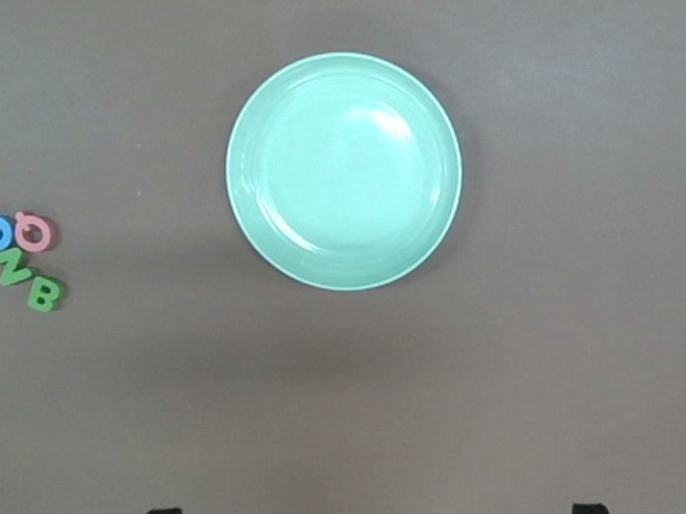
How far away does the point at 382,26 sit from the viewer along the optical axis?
0.56m

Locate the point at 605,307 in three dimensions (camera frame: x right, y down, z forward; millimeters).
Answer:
(237, 46, 570)

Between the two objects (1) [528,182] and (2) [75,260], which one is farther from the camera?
(2) [75,260]

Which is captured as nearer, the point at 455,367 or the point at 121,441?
the point at 455,367

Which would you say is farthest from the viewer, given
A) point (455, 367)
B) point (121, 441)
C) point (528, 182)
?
point (121, 441)

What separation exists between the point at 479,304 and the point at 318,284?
0.478 ft

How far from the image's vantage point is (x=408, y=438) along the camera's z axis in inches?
24.24

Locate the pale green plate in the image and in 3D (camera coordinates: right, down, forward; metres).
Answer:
(345, 170), at (0.003, -0.075, 0.579)

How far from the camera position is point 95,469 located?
664 millimetres

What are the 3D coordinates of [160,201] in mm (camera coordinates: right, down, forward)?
(-160, -49, 609)

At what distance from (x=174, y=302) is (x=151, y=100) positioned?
180 millimetres

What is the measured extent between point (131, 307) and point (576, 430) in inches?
16.91

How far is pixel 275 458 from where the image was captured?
63.7cm

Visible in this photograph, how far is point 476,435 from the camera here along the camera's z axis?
1.990 feet

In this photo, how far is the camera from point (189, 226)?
60.9 cm

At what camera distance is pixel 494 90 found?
55.4cm

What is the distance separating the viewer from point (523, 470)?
60.6 cm

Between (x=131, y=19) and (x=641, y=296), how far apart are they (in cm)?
50.5
